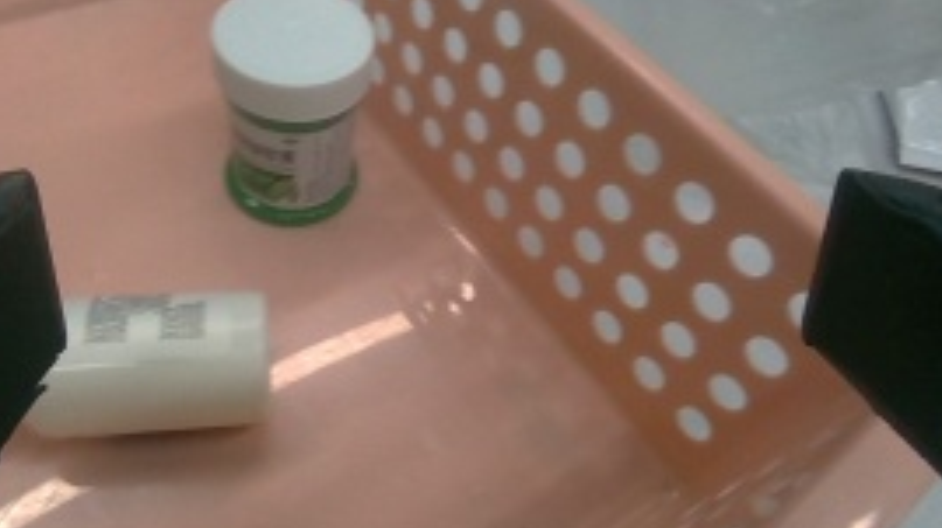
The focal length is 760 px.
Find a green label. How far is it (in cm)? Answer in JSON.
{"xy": [292, 96], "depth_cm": 17.9}
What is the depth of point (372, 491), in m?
0.177
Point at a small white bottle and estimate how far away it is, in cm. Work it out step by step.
Location: (162, 358)
Edge pixels: (147, 295), (147, 431)
Size in pixels = 431 - 295 = 136 px
Physical size ≈ 3.0 cm
Distance = focal length · physical size / size in pixels = 760 · 3.0 / 136 = 16.8 cm
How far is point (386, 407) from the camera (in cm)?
18.9
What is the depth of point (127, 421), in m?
0.164
